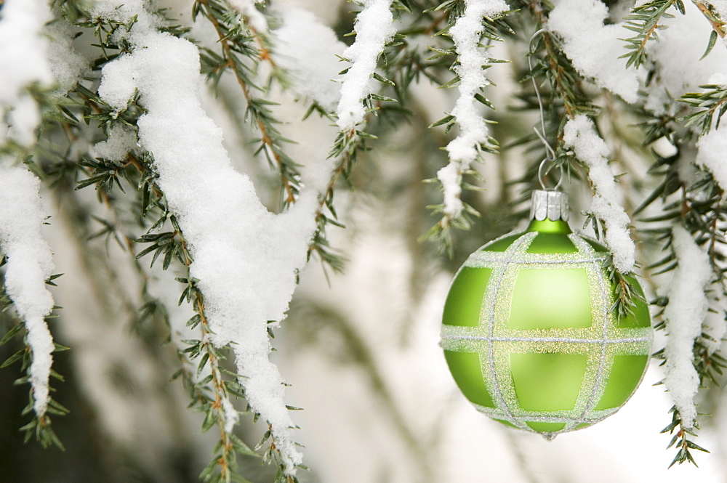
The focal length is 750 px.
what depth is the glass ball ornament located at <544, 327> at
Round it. ~23 cm.
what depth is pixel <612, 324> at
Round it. ~23 cm.
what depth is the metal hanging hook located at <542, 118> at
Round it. ~25 cm.
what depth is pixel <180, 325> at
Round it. ~26 cm.
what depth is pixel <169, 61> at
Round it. ~21 cm.
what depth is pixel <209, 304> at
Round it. ~21 cm.
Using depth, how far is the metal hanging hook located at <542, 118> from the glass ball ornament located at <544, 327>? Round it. ~7 cm.
